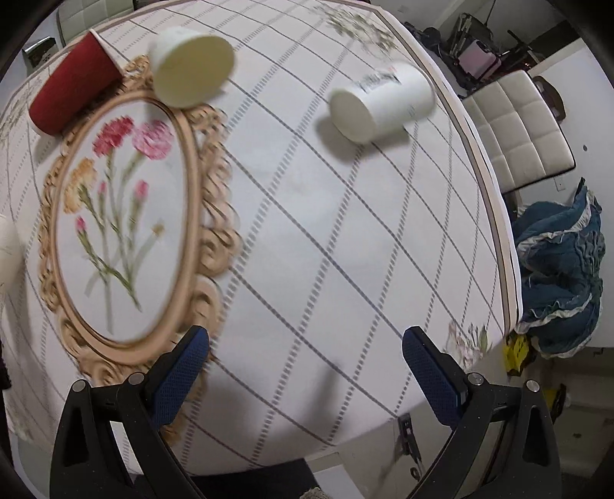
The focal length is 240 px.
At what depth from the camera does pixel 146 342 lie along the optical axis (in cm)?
13.8

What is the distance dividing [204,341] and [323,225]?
0.119 meters

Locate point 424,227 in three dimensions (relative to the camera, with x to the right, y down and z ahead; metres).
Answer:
(0.114, -0.031, 0.205)

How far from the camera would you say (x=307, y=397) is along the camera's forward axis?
0.163 metres

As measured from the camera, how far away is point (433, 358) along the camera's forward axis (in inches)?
3.14

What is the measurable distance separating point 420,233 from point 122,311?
0.263 metres

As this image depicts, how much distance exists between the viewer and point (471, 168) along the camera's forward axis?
242mm

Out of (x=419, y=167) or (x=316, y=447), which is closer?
(x=316, y=447)

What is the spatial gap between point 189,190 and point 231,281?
0.250 ft

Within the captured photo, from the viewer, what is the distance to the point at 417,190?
20.8 cm

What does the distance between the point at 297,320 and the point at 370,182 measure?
0.433ft

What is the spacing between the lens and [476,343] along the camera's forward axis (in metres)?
0.213

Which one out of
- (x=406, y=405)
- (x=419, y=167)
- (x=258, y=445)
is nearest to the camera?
(x=258, y=445)

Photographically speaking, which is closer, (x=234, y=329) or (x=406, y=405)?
(x=234, y=329)

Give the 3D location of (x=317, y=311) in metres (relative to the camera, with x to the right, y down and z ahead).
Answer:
(0.009, 0.038, 0.172)

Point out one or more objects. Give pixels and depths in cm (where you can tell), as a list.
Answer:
- small printed cup (379, 102): 14.7 cm
- plain white cup (191, 65)
- red ribbed cup (73, 96)

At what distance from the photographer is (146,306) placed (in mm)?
141

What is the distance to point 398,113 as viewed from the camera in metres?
0.158
